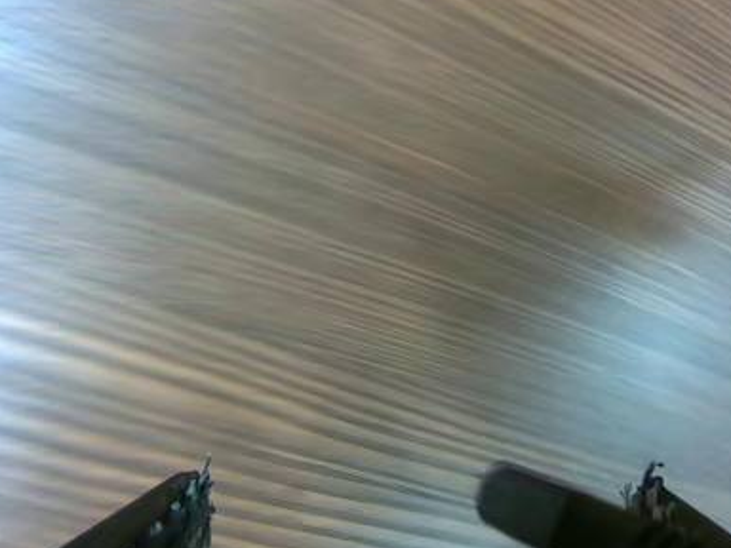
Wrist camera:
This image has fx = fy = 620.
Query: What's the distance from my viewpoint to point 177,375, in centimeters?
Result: 20.1 centimeters.
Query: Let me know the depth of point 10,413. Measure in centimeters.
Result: 19.5 centimeters.
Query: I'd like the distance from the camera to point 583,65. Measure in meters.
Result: 0.201 meters.
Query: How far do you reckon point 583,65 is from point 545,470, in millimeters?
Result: 149 millimeters.
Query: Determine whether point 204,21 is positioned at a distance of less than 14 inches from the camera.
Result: Yes.
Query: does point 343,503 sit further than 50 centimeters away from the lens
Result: No.
